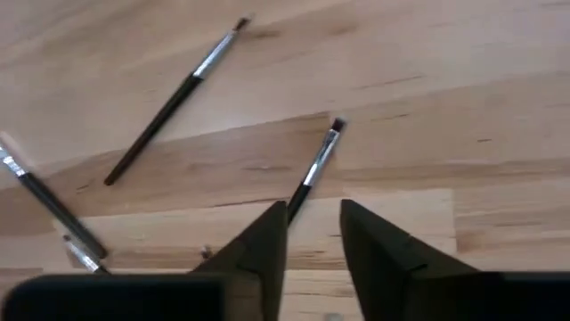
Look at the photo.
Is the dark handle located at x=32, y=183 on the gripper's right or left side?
left
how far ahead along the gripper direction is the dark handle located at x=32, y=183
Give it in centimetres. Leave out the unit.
10.1
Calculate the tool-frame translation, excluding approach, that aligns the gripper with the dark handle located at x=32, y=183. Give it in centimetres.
left 20.6, then down 3.7
